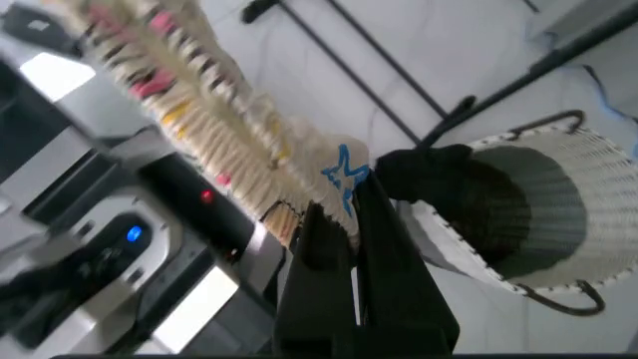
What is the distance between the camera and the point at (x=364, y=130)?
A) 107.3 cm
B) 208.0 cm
A
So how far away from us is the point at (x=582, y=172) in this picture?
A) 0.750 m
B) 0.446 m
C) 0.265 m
A
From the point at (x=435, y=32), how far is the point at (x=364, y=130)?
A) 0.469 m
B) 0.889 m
A
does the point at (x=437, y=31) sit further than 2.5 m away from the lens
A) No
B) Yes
A
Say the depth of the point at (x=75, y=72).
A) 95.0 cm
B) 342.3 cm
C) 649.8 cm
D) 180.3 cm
A
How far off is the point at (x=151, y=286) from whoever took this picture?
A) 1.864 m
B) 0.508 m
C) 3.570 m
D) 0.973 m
B
